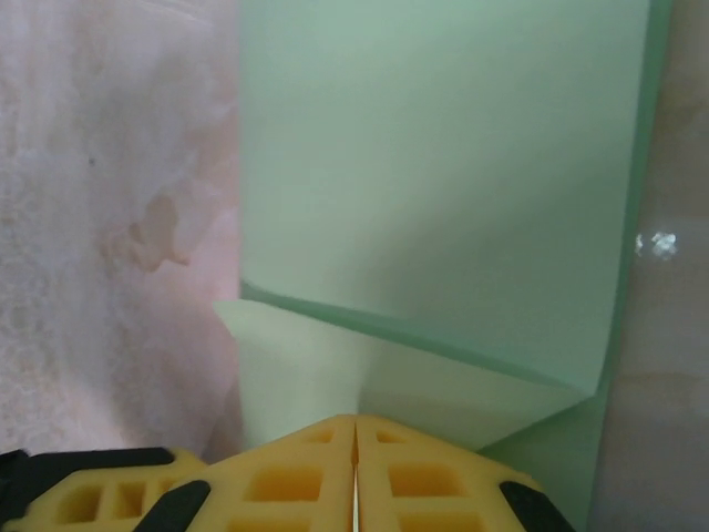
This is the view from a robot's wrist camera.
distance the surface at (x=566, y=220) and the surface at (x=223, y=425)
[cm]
12 centimetres.
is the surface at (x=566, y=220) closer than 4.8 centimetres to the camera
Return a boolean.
False
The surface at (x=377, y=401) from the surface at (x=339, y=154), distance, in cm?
6 centimetres.
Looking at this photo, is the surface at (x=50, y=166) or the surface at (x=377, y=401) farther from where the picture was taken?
The surface at (x=50, y=166).
